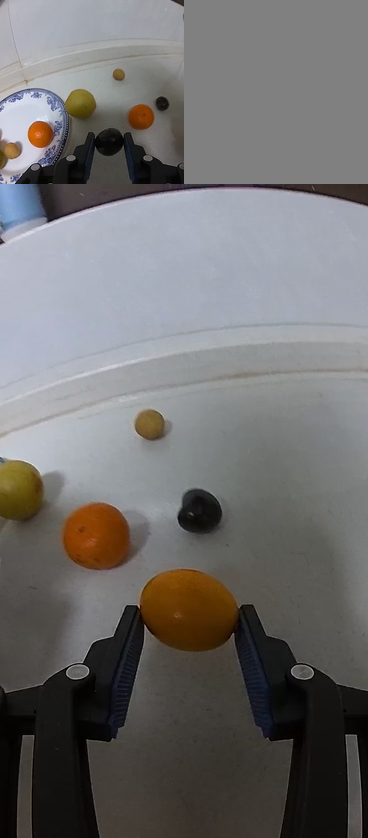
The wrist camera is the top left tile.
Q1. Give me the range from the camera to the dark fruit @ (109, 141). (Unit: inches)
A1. Somewhere near 4.3 inches.

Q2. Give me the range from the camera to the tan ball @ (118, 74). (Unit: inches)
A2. Somewhere near 10.6 inches.

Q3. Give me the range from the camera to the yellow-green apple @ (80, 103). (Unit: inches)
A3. Somewhere near 6.9 inches.

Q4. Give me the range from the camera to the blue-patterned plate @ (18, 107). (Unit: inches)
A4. Somewhere near 8.1 inches.

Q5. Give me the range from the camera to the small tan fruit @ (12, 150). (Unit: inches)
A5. Somewhere near 5.0 inches.

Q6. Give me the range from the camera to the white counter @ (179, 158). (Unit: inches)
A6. Somewhere near 6.0 inches.

